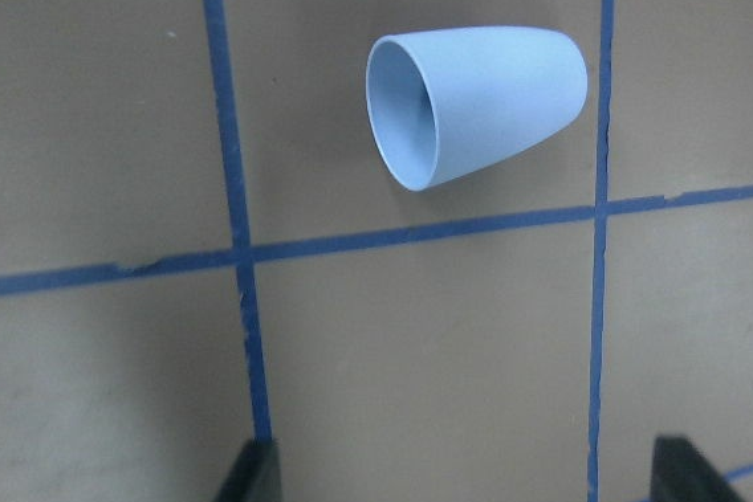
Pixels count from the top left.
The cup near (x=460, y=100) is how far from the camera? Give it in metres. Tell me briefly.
Measured from the camera, the cup near (x=460, y=100) is 0.296 m away.

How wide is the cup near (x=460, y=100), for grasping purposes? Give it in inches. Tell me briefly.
The cup near (x=460, y=100) is approximately 2.7 in in width.

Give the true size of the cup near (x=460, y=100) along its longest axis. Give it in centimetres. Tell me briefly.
A ruler laid along the cup near (x=460, y=100) would read about 12.0 cm.

